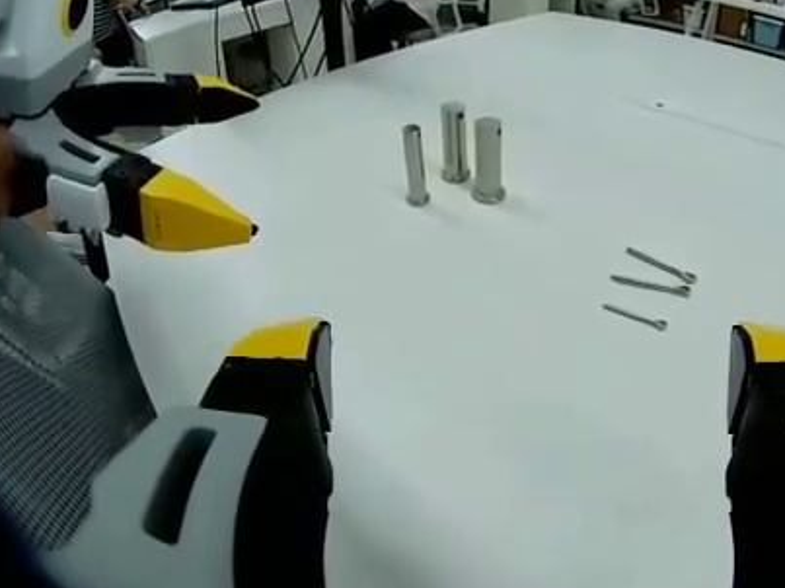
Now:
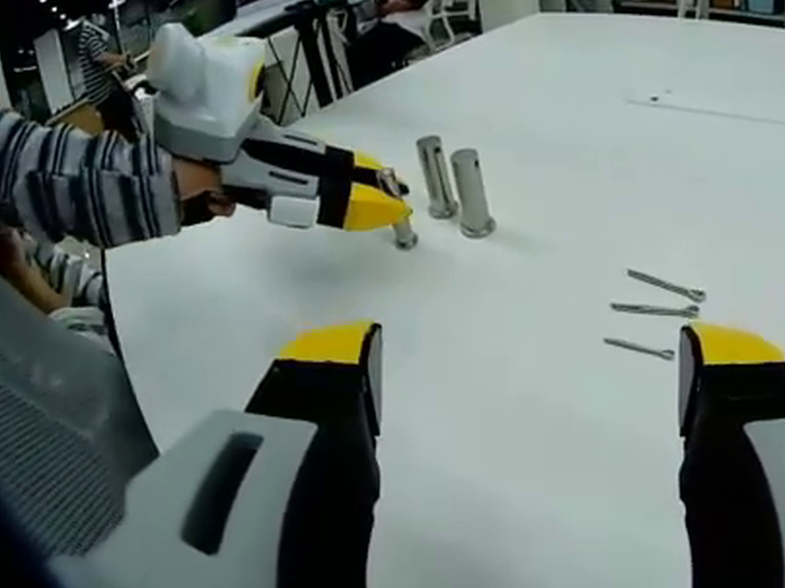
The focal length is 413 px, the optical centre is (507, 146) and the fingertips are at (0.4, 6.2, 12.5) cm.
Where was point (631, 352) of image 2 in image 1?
[627, 319]
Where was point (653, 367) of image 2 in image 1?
[646, 334]
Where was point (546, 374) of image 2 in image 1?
[547, 330]
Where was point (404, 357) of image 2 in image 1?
[408, 303]
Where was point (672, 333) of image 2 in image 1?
[666, 308]
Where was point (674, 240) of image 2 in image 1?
[672, 229]
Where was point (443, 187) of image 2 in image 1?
[459, 153]
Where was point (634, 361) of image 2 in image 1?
[628, 327]
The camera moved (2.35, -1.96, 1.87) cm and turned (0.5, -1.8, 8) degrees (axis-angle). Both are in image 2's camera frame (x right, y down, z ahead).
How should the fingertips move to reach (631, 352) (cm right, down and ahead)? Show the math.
In image 1: (627, 319)
Lens distortion: too large to triangulate
Estimated depth ~ 19.6 cm
Right of the camera ~ 6.7 cm
Down from the camera ~ 11.2 cm
Offset = (right, down, depth) - fingertips = (6.7, 11.2, 19.6) - (0.4, 6.2, 12.5) = (6.3, 5.0, 7.1) cm
Between the fingers? no
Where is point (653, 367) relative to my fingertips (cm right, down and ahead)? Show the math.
In image 1: (646, 334)
Lens distortion: too large to triangulate
Estimated depth ~ 18.5 cm
Right of the camera ~ 7.7 cm
Down from the camera ~ 11.6 cm
Offset = (right, down, depth) - fingertips = (7.7, 11.6, 18.5) - (0.4, 6.2, 12.5) = (7.3, 5.4, 6.0) cm
Between the fingers? no
